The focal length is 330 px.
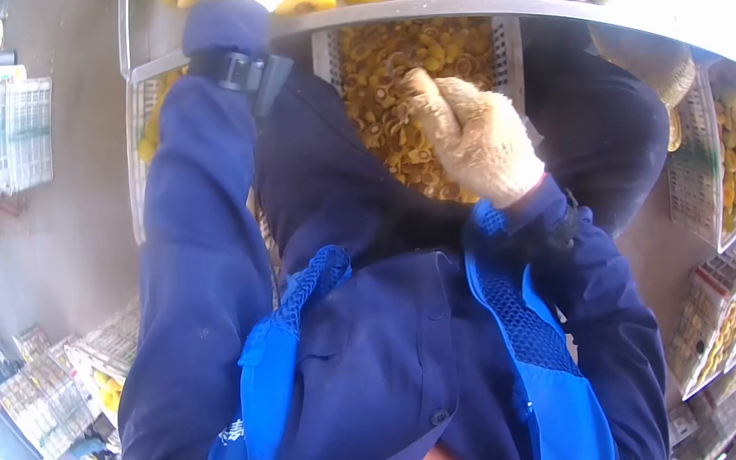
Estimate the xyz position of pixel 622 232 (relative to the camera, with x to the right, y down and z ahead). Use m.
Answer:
(0.333, 0.013, 0.326)

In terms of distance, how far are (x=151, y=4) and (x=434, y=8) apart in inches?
17.85

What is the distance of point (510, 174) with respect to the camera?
0.26 meters

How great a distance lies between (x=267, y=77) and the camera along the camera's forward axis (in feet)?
0.96

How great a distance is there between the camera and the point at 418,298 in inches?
11.49

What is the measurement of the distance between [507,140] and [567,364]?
0.20m

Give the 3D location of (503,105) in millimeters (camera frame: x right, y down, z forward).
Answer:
(126, -108, 261)

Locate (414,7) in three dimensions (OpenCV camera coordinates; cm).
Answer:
(6.0, -24.3, 29.7)

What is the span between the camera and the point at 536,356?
0.21 m

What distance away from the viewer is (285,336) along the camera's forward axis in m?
0.25

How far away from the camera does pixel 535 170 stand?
26.9 cm

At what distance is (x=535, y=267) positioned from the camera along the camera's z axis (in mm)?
311

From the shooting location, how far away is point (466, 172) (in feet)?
0.89

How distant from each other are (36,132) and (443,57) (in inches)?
65.19

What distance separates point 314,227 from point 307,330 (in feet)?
0.56

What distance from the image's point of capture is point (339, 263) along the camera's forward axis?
391 mm
